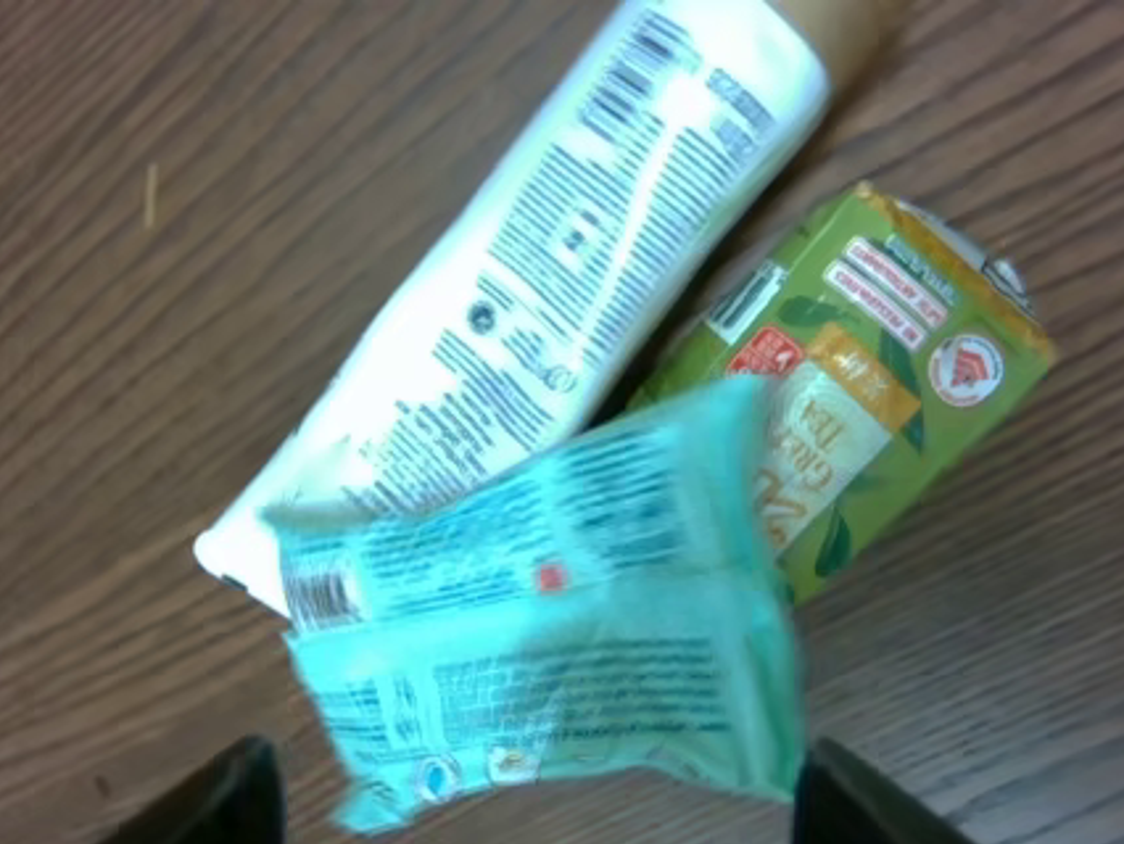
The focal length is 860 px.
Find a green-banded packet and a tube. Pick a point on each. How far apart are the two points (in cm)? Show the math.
Green-banded packet: pixel (877, 315), depth ≈ 17.0 cm
Tube: pixel (679, 117), depth ≈ 17.5 cm
Difference across the image ≈ 5.7 cm
Depth difference = 17.5 − 17.0 = 0.5 cm
Straight-line distance = √(difference across the image² + depth difference²) = √(5.7² + 0.5²) = 5.7 cm
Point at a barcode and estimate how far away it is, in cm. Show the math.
Location: (748, 299)
Opposite edges: (718, 331), (776, 266)
Size in the image = √((776 − 718)² + (331 − 266)²) = 87 px
Real size ≈ 1.9 cm
Depth = focal length × real size / size in the image = 860 × 1.9 / 87 = 18.8 cm
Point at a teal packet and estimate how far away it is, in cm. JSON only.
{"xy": [544, 631], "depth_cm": 17.7}
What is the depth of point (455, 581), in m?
0.183
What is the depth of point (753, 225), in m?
0.214
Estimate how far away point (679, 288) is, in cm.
19.5
